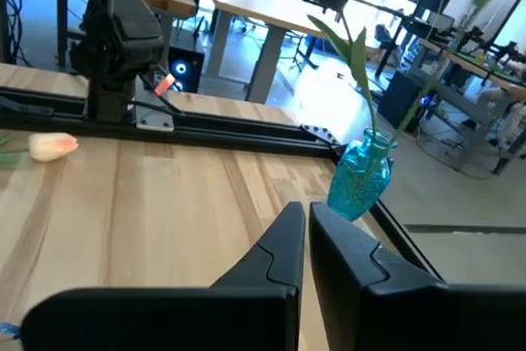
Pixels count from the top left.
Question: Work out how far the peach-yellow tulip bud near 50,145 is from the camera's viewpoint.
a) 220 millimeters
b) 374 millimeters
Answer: b

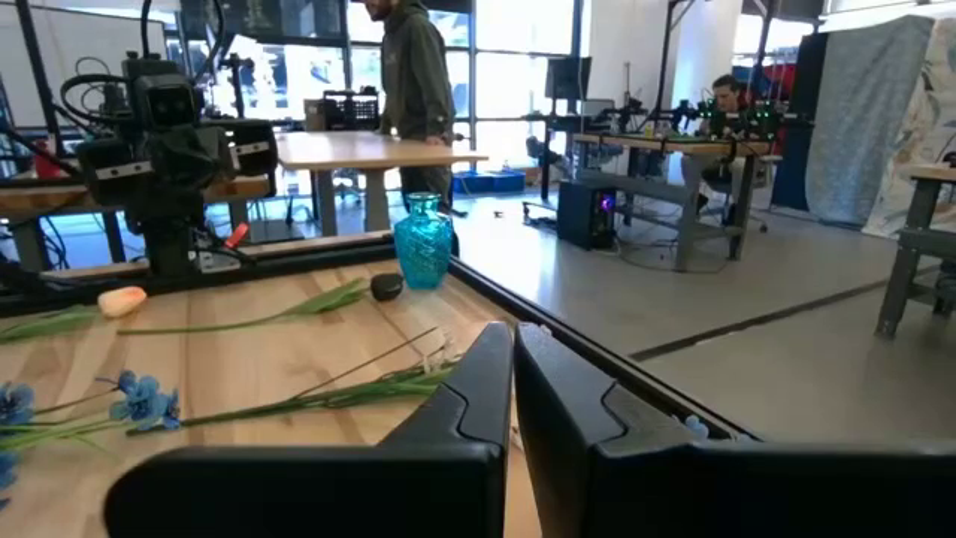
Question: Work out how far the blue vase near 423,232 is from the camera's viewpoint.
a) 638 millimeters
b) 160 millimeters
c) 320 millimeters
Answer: a

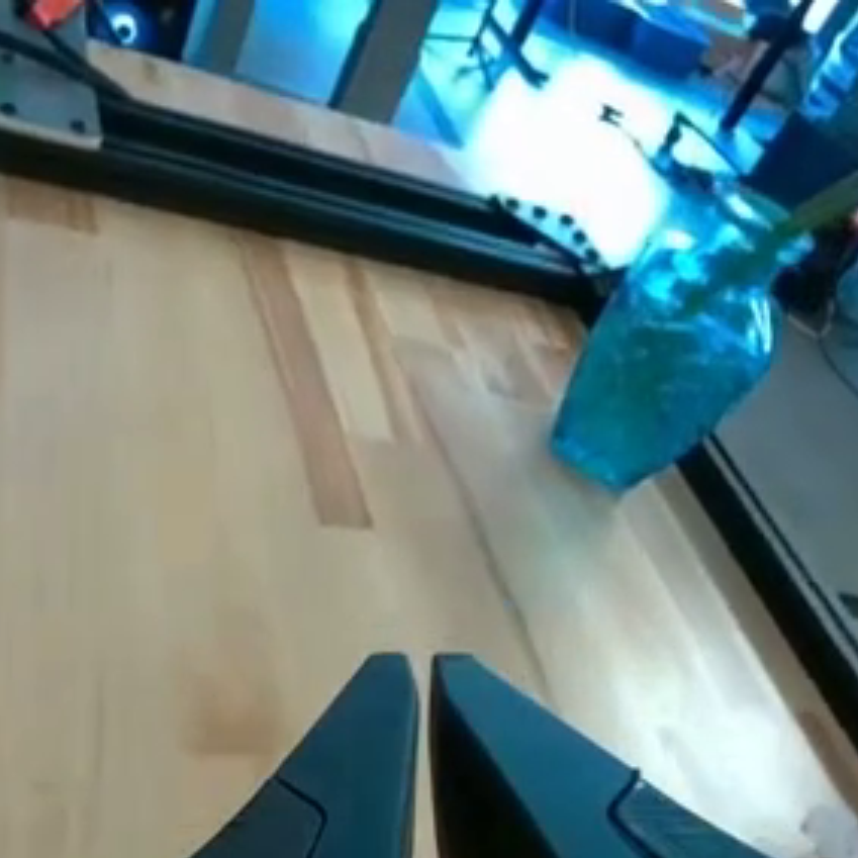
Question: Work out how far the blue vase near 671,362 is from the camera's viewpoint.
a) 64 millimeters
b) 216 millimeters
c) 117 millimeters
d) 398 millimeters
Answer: d

